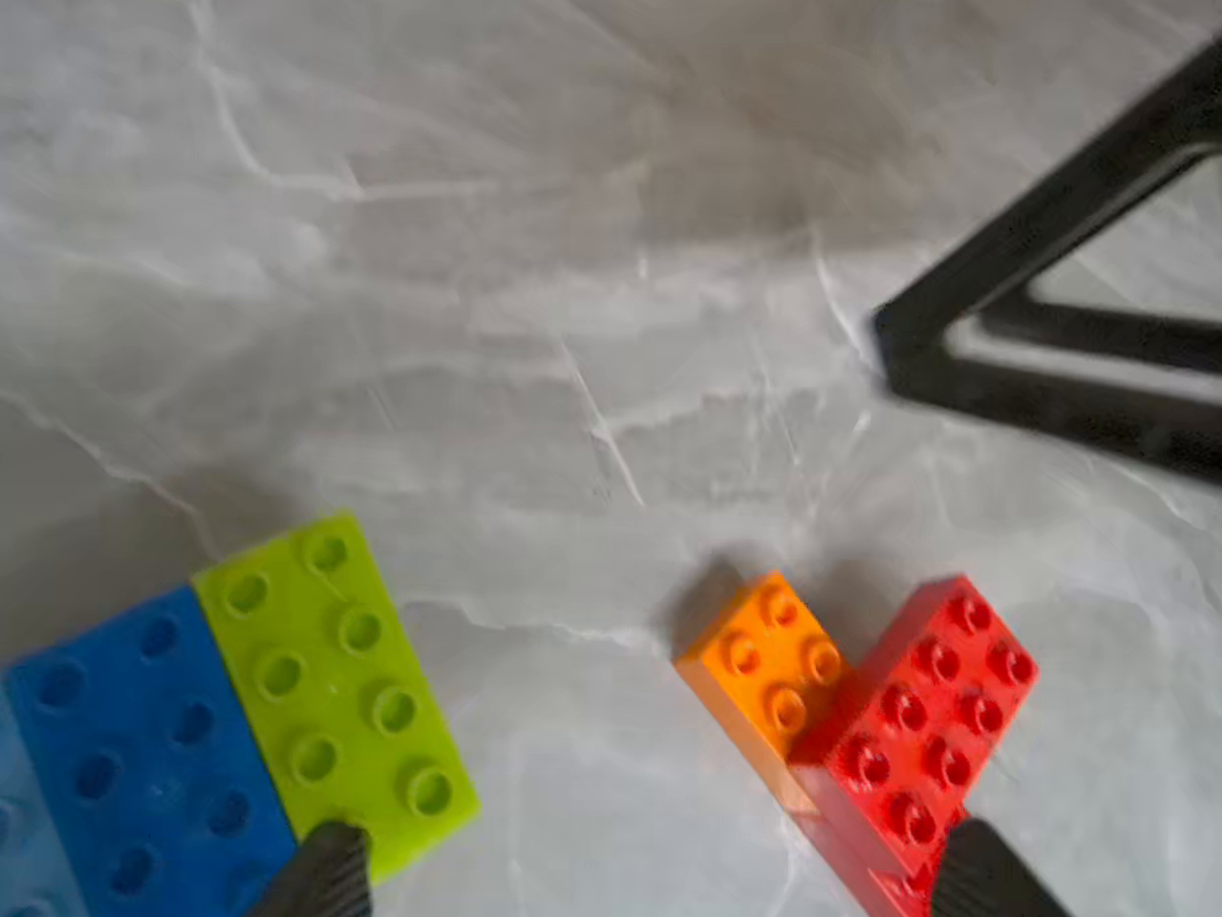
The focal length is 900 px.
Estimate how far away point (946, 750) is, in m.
0.217
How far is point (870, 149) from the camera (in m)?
0.332
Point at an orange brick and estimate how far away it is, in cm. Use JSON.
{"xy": [757, 669], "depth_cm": 22.6}
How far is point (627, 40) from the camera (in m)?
0.306
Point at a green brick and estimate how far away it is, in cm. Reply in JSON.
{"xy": [365, 764], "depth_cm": 17.3}
